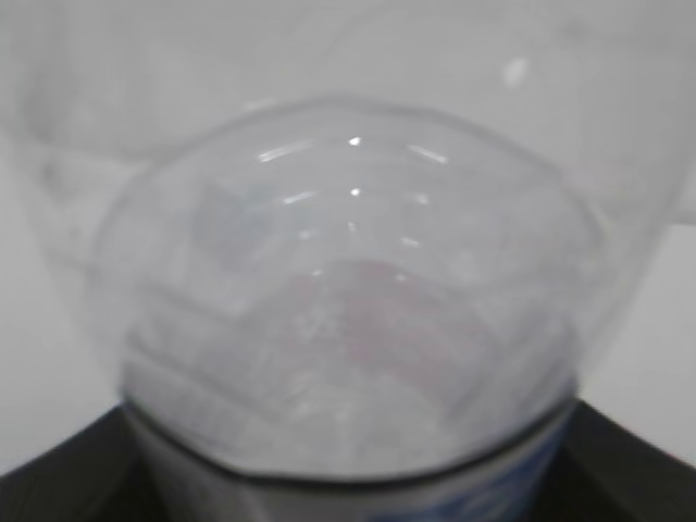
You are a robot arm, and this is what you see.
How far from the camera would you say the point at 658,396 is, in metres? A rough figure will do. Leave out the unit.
0.26

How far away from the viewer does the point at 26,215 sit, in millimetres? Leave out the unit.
350

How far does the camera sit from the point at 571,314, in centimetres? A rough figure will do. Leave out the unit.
30

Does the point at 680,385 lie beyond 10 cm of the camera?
Yes

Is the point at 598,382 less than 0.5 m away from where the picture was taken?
Yes

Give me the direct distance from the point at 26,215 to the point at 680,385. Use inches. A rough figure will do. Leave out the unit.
15

